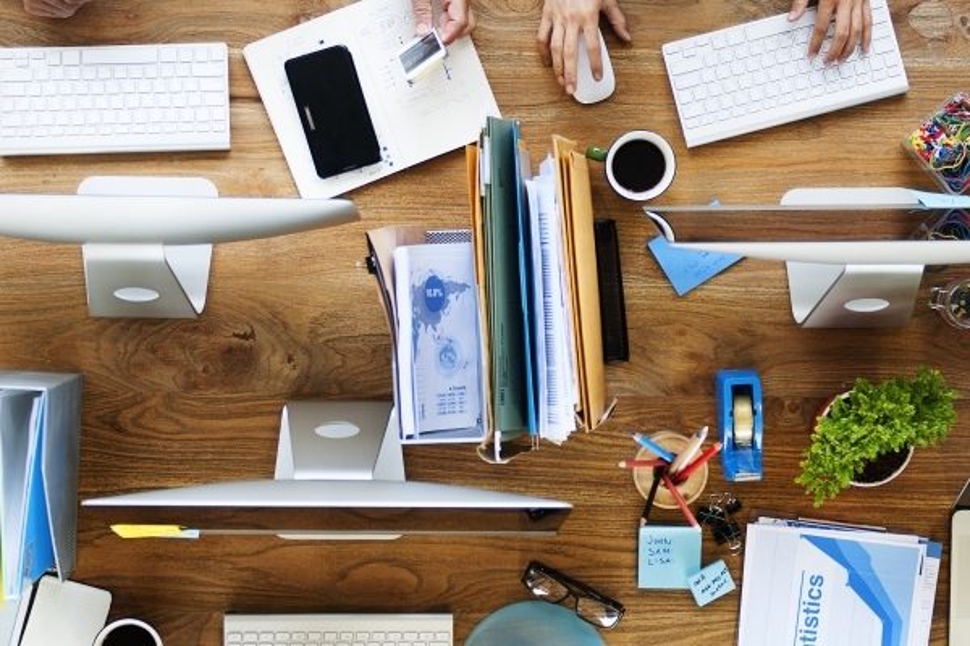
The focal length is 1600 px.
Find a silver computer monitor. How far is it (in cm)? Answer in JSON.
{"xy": [335, 490], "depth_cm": 166.8}
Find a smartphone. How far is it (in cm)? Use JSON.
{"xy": [333, 110], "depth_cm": 193.8}
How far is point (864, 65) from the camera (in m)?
1.955
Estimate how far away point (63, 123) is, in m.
1.931
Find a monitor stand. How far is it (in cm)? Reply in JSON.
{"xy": [146, 262], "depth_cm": 181.3}
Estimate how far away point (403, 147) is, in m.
1.950
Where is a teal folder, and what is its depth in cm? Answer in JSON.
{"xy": [505, 281], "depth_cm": 170.5}
